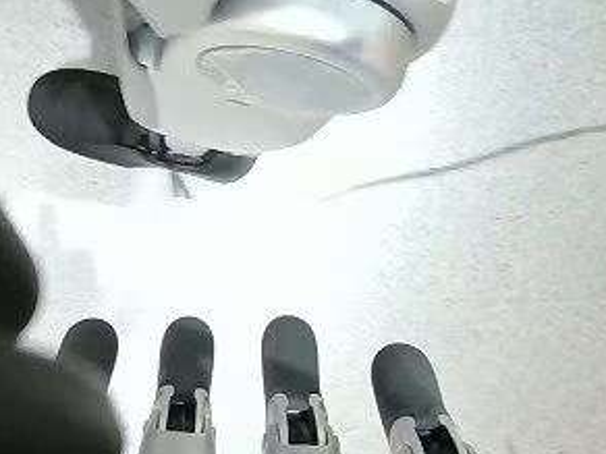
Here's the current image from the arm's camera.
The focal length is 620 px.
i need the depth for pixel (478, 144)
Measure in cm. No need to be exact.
Looks like 57 cm.
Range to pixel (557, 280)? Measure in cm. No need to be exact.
It's about 59 cm away.
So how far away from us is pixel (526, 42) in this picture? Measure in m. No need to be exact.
I'd estimate 0.58 m.
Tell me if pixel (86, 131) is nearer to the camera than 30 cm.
no
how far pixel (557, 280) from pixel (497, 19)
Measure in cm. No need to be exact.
I'd say 23 cm.
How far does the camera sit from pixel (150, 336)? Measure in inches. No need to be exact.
Approximately 21 in.
